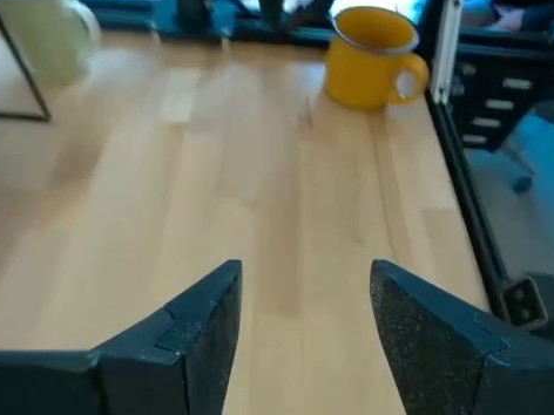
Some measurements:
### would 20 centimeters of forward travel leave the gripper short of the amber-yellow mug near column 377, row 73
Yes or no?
Yes

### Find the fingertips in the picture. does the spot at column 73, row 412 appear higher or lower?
Lower

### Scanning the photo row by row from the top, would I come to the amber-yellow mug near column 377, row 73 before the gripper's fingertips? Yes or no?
Yes

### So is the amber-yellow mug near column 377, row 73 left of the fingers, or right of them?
Right

